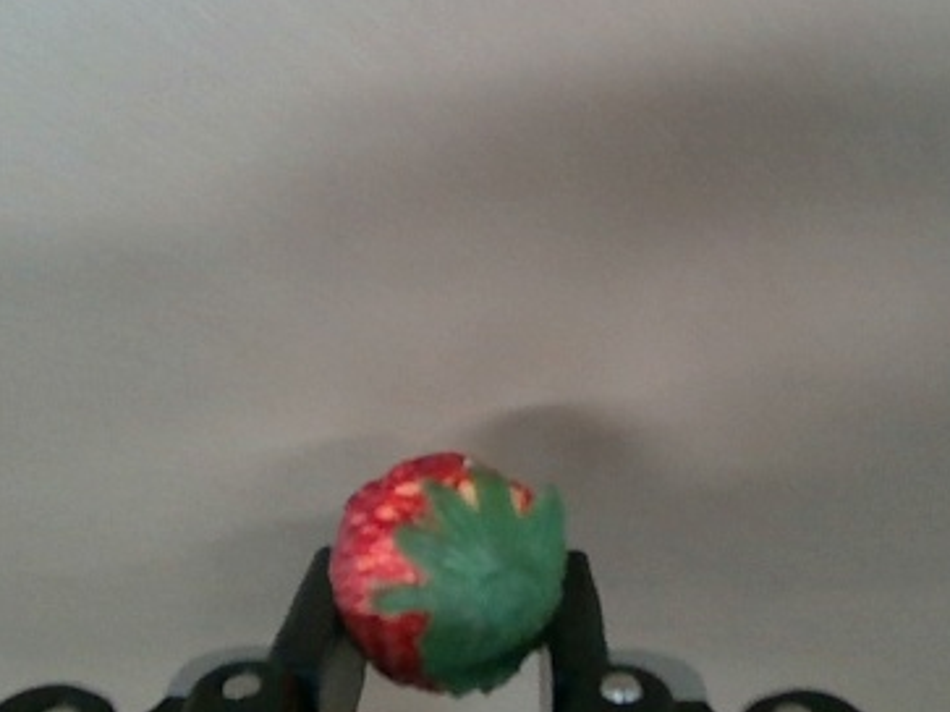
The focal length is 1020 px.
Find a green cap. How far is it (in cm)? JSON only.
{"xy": [448, 571], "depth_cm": 13.0}
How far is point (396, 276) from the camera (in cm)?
16.5
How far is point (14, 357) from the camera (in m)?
0.170
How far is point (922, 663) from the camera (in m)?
0.180
